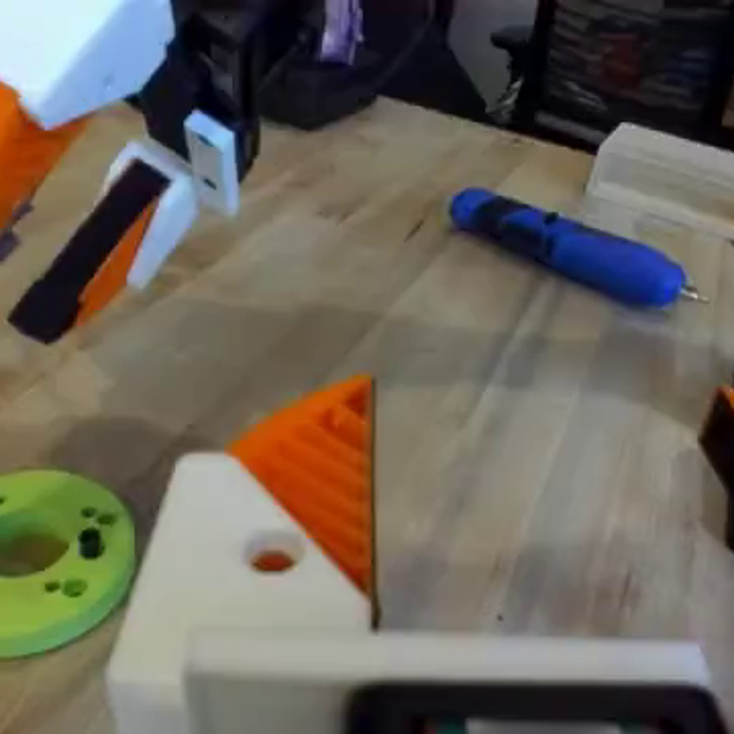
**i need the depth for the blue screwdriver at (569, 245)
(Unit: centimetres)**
Around 59.1 centimetres.

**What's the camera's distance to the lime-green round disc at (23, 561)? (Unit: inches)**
12.5 inches or so.

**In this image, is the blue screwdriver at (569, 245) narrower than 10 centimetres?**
Yes.

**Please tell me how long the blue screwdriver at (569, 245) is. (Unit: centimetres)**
Around 22.3 centimetres, longest side.

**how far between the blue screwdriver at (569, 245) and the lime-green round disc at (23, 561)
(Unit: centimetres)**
roughly 45.1 centimetres

